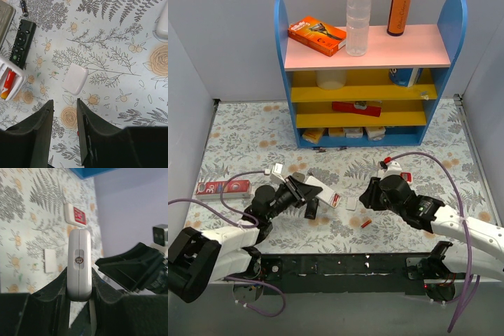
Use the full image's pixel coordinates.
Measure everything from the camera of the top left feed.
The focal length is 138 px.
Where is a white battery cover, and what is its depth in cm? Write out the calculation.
Pixel: (75, 78)
Edges: (69, 92), (81, 66)
Size in the image = sqrt((81 - 69)**2 + (92 - 66)**2) = 29 px
Real size ~ 5.0 cm
Depth = focal length * real size / size in the image = 138 * 5.0 / 29 = 23.8 cm
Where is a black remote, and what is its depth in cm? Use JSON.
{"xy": [22, 39], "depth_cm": 28.0}
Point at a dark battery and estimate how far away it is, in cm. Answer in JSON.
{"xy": [24, 7], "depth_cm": 28.7}
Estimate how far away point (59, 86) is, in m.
0.260
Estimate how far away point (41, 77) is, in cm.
27.8
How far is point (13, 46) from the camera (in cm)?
29.1
